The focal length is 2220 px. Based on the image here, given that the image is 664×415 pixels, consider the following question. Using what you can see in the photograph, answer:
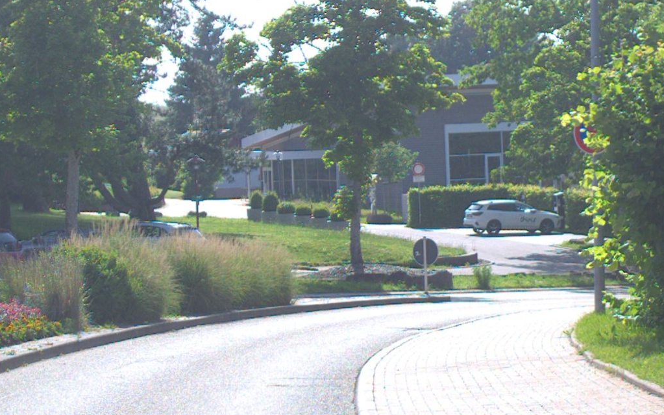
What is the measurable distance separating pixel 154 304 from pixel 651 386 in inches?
550

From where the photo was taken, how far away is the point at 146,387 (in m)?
20.2

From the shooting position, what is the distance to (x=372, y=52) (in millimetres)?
57606

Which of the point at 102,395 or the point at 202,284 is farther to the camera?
the point at 202,284

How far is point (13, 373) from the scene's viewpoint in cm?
2134

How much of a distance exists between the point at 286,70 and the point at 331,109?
5.41 feet

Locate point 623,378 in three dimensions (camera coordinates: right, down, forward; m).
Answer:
(2.43, 1.42, 18.61)

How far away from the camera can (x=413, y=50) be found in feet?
193

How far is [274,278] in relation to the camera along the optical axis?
121 feet

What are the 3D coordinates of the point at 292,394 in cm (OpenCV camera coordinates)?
(-34, 162, 1934)

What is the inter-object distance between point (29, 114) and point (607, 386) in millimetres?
28682

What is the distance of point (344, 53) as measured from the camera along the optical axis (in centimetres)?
5880

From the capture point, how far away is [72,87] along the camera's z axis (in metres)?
45.3

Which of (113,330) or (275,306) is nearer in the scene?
(113,330)

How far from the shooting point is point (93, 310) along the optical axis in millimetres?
27849

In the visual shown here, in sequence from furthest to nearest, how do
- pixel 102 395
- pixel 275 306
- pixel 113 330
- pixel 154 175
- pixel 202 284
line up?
pixel 154 175 > pixel 275 306 > pixel 202 284 > pixel 113 330 > pixel 102 395

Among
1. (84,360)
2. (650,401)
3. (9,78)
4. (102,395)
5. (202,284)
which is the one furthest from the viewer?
(9,78)

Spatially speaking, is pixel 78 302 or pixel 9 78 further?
pixel 9 78

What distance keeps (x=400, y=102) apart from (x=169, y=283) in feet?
96.6

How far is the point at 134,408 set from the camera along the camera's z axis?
17.8 meters

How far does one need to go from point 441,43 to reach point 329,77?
12.9 feet

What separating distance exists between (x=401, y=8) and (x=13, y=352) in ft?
117

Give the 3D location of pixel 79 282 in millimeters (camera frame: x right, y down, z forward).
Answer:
(-3188, 935, 28064)
